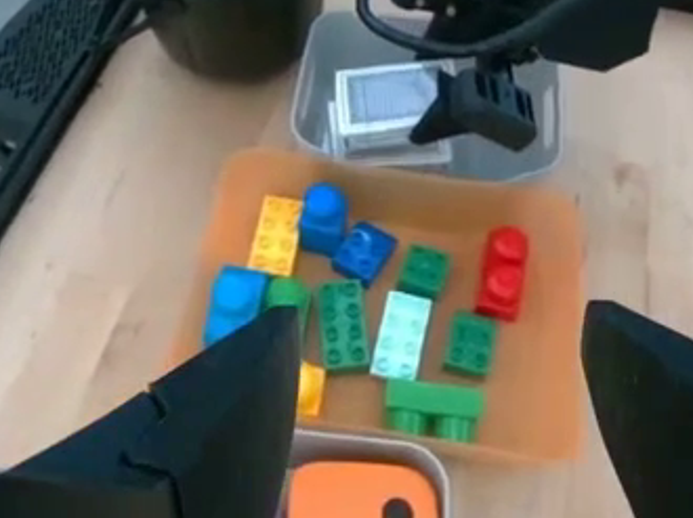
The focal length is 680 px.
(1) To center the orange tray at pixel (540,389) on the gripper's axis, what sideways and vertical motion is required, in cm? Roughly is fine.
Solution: Move 10 cm to the right and 23 cm down.
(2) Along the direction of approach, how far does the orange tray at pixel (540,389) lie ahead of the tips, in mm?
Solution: Looks like 308 mm.
